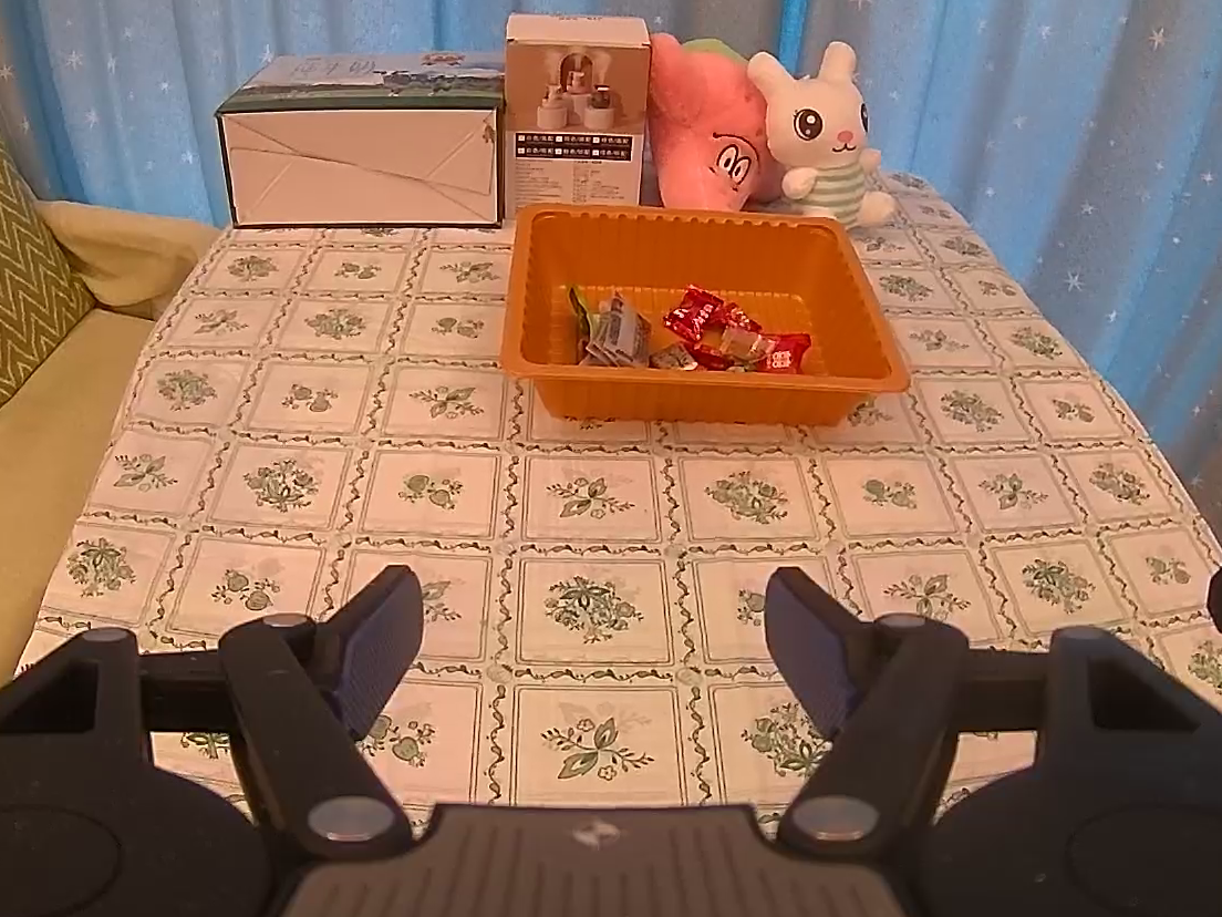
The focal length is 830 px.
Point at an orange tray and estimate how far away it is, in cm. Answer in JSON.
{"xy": [871, 336], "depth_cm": 57.8}
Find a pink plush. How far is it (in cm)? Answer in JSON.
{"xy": [711, 142], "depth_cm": 77.6}
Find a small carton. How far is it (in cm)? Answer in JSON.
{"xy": [578, 125], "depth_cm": 75.3}
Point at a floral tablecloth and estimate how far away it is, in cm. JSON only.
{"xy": [583, 502], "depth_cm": 52.0}
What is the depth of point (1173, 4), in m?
0.76
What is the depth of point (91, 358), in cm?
113.2
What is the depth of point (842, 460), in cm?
55.8
